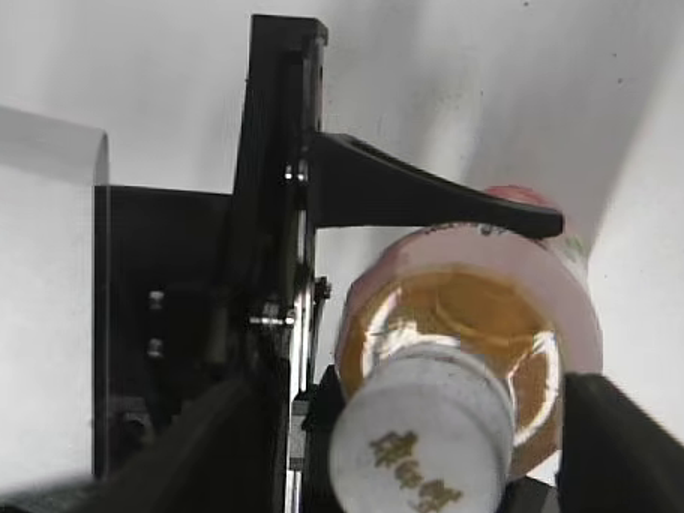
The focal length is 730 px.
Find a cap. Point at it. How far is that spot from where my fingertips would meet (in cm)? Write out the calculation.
Where the fingertips would meet: pixel (409, 433), depth ~ 12.1 cm
Cap: pixel (422, 453), depth ~ 11.1 cm
Ahead = object depth - fingertip depth = 11.1 - 12.1 = -1.0 cm
Right of the fingertips ~ 0.2 cm
Down from the fingertips ~ 0.1 cm
Total distance = sqrt(ahead**2 + right**2 + down**2) = sqrt((-1.0)**2 + 0.2**2 + 0.1**2) = 1.0 cm
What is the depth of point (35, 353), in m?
0.128
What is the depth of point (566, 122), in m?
0.292
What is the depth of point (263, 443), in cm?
20.3
